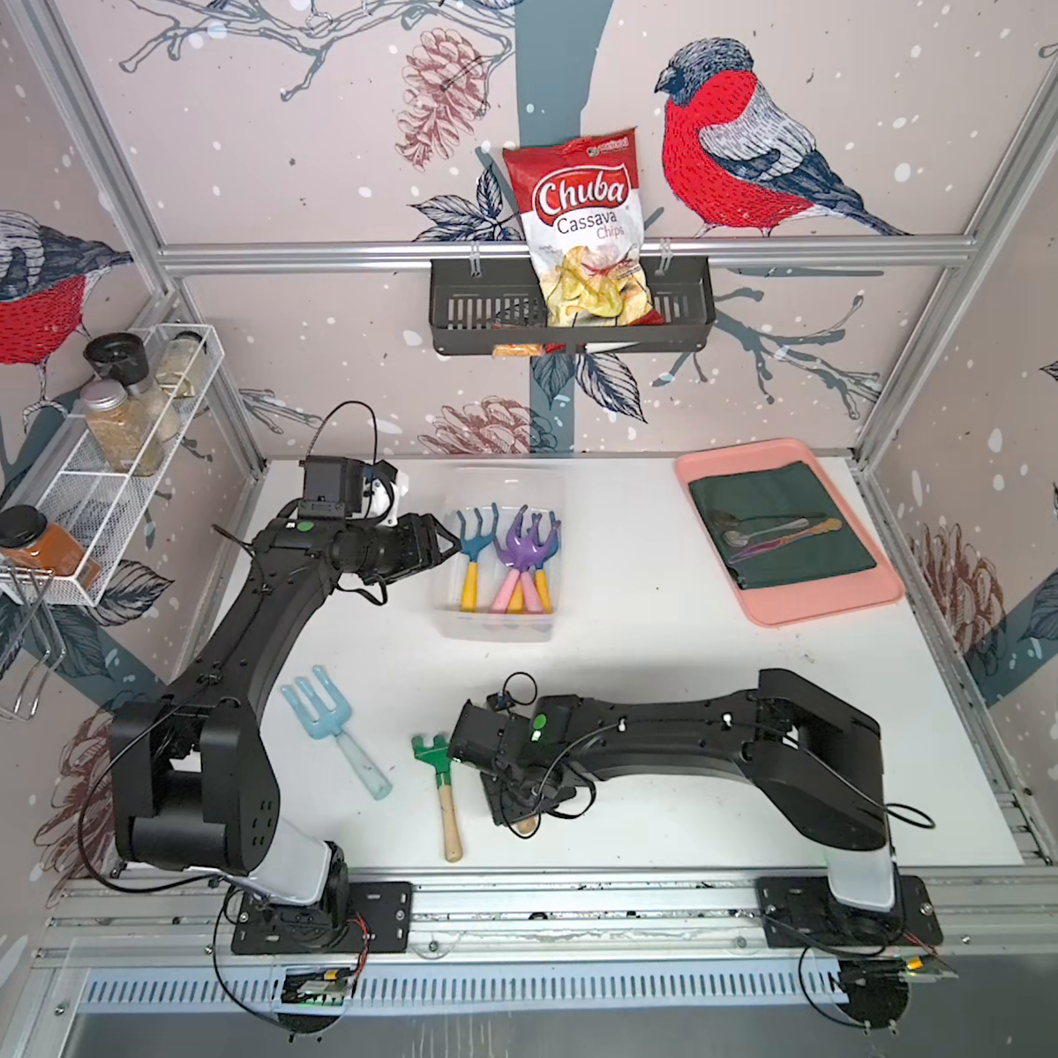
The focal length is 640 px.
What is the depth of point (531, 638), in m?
0.974
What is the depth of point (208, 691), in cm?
46.1
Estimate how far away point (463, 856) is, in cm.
78.8
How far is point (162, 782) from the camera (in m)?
0.464
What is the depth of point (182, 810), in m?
0.448
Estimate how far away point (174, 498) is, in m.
1.021
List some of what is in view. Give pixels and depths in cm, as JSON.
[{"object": "beige spice jar silver lid", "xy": [128, 440], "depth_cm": 73.6}, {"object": "white wire shelf", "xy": [124, 432], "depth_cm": 72.9}]
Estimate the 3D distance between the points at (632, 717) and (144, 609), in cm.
76.5
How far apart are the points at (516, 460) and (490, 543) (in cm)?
25.6
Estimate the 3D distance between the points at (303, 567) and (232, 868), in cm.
23.7
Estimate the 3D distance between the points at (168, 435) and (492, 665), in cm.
54.4
